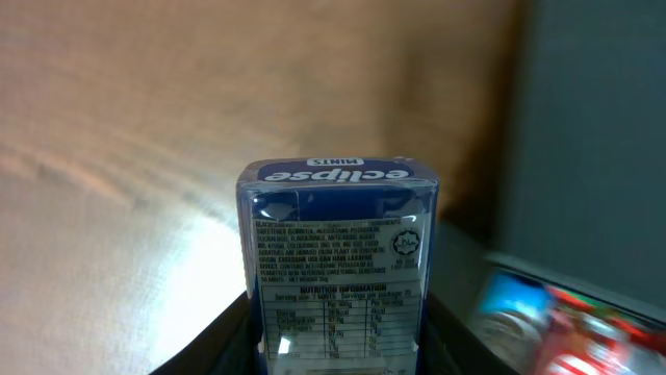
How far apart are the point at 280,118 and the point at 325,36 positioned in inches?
2.16

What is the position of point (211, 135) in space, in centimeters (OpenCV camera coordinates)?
(-7.6, -3.2, 20.7)

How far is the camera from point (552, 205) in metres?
0.148

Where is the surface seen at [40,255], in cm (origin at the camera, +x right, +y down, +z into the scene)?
(-19.2, 4.4, 21.7)

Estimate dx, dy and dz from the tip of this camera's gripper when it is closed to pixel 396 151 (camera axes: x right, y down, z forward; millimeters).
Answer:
(39, -56, 114)

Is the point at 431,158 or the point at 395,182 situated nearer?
the point at 395,182

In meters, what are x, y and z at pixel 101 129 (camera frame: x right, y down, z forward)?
(-0.144, -0.036, 0.206)

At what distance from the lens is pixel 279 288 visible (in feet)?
0.230

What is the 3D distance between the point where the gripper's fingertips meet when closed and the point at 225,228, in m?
0.139

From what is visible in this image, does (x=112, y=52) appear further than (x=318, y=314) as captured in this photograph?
Yes

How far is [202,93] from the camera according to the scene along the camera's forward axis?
0.204 m

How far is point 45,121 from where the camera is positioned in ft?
0.673

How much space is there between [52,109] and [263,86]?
13.0 cm

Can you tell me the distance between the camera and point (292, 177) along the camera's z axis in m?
0.070

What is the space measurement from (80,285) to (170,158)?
4.18 inches

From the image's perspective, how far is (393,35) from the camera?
0.658 feet

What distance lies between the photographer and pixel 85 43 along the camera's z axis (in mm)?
199

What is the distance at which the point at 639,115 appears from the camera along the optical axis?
173mm

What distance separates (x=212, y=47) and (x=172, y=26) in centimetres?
2.6

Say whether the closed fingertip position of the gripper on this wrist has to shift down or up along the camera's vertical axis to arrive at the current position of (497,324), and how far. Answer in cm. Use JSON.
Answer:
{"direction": "down", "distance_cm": 3.3}

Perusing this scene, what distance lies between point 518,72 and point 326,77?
0.384ft

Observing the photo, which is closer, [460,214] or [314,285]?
[314,285]

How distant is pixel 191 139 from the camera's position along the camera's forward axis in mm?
208

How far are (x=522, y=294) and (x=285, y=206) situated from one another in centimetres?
14.9

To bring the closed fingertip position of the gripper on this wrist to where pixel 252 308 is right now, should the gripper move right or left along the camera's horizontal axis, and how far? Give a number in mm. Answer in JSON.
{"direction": "left", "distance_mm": 17}

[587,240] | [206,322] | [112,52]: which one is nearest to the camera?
[587,240]

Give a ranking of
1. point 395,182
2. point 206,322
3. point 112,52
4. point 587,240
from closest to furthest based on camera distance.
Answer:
point 395,182 → point 587,240 → point 112,52 → point 206,322
